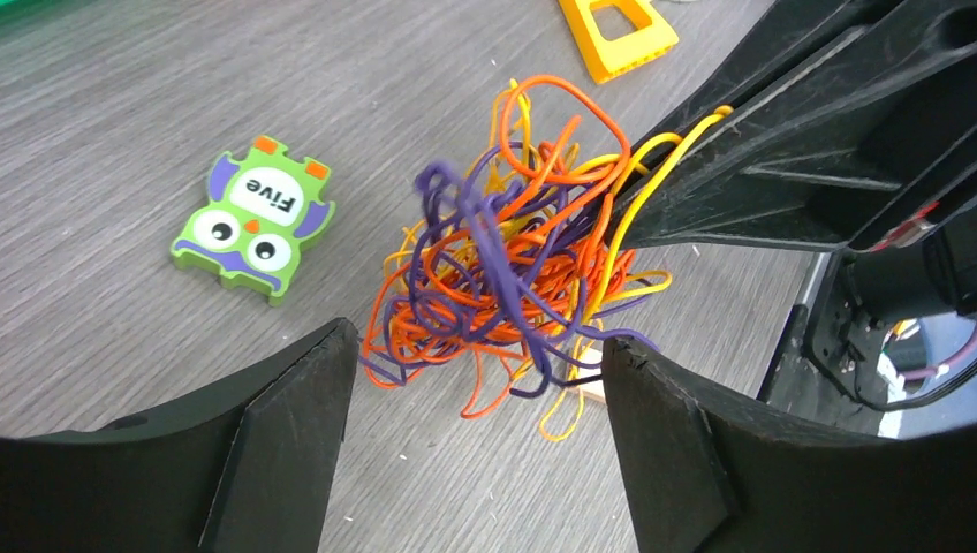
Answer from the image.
Moving straight along its axis, the tool tip reaches the level of the owl block after 7.1 cm.
Compared with the fingertips, the owl block sits off to the side by 10.2 cm to the left.
